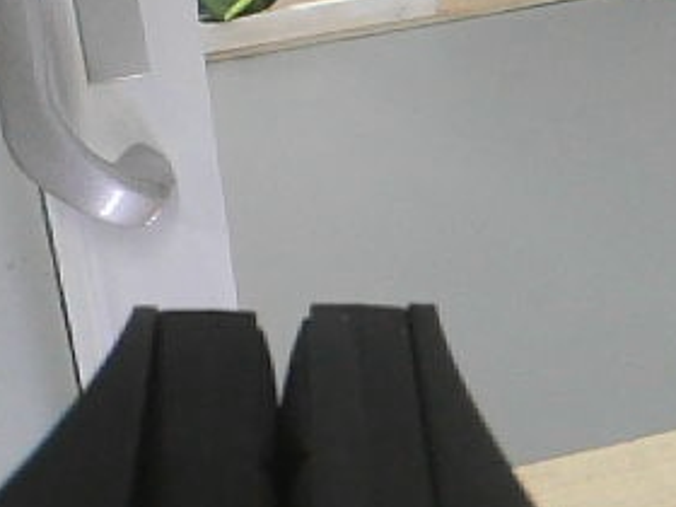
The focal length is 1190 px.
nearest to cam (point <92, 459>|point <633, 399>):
Point <92, 459>.
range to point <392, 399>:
0.10 meters.
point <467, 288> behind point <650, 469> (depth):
0.46 meters.
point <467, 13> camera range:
2.95 meters.
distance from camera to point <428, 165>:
2.26 meters.
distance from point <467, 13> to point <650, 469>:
1.73 meters.
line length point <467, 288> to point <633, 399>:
0.35 meters.
